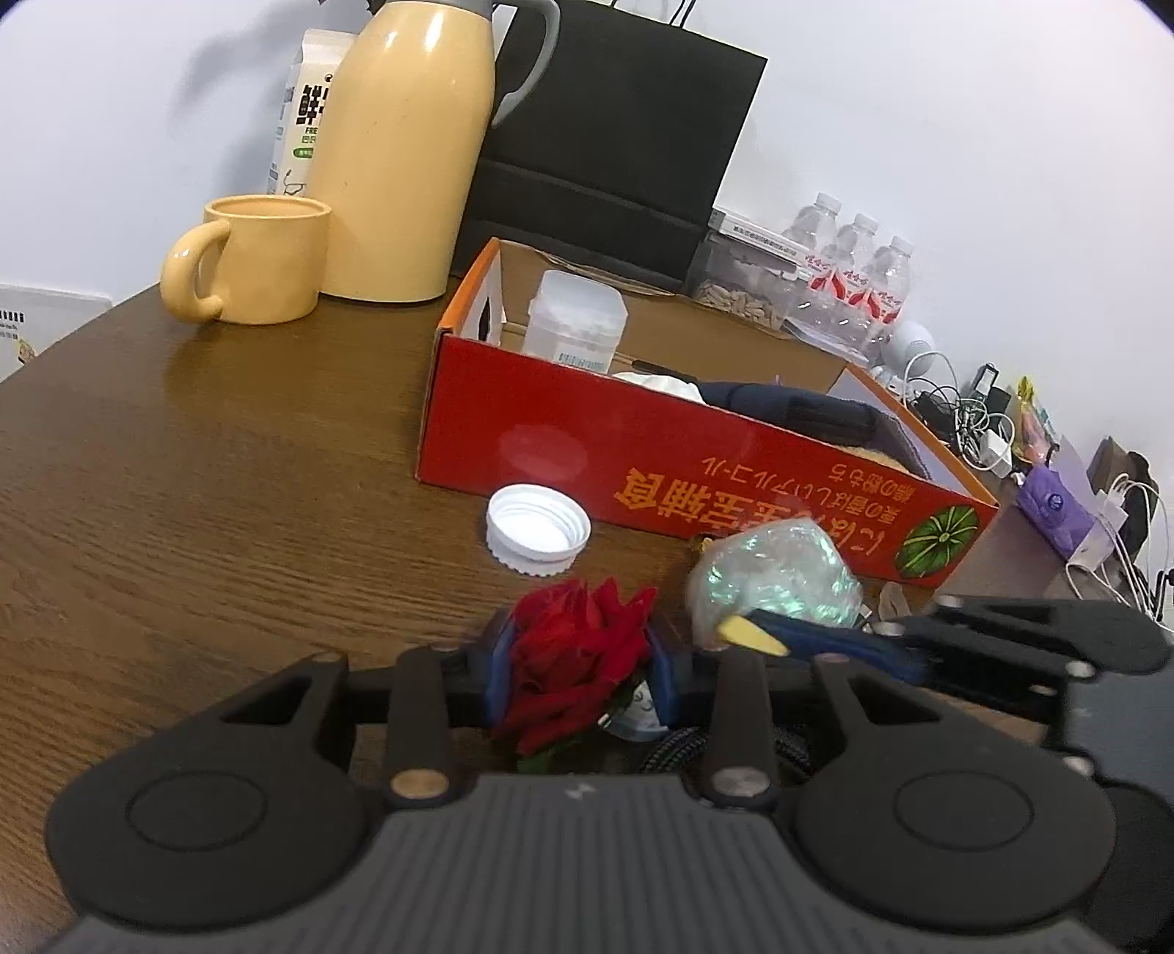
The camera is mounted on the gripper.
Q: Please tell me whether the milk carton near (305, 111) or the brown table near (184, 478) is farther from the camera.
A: the milk carton
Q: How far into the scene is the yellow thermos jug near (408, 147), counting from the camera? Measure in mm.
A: 327 mm
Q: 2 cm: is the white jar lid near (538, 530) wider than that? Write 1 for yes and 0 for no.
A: 1
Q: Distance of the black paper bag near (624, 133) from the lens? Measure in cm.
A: 45.0 cm
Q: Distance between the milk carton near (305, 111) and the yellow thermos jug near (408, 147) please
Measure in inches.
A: 6.0 in
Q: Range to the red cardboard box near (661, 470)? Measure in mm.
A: 231 mm
